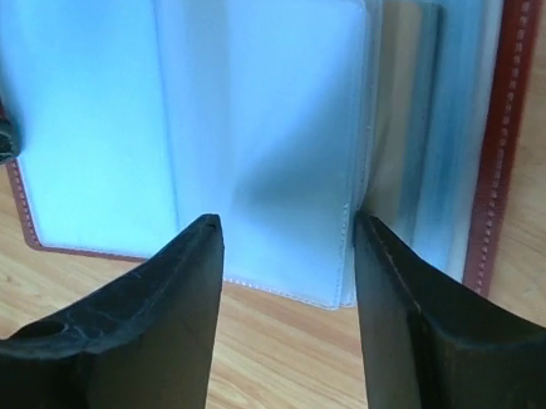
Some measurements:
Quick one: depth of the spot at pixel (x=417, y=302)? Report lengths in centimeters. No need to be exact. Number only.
9
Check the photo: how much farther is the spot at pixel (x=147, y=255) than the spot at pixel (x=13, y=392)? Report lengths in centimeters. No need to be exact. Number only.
14
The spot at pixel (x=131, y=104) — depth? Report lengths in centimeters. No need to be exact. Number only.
15
